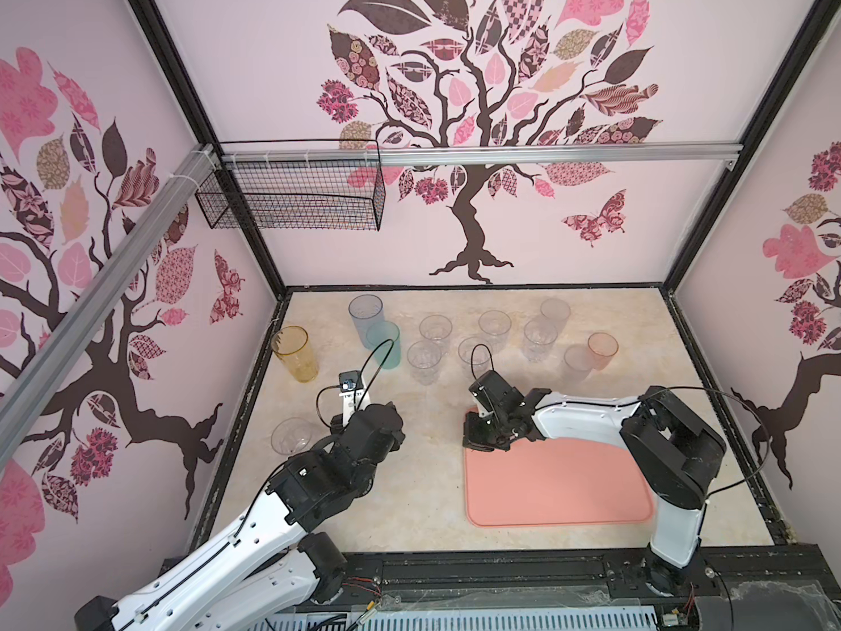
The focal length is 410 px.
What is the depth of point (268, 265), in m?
1.157
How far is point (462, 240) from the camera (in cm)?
116.2
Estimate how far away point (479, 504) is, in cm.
83.8
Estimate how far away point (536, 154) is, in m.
0.953
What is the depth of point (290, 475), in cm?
50.6
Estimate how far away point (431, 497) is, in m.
0.859
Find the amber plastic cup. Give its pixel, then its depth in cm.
(295, 350), 92.1 cm
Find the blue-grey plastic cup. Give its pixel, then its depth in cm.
(366, 311), 104.3 cm
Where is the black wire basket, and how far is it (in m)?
(349, 195), 0.816 m
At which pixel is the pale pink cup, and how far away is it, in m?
(578, 358), 0.988 m
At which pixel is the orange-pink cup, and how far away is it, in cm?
(603, 346), 100.6 cm
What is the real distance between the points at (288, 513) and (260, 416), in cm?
57.3
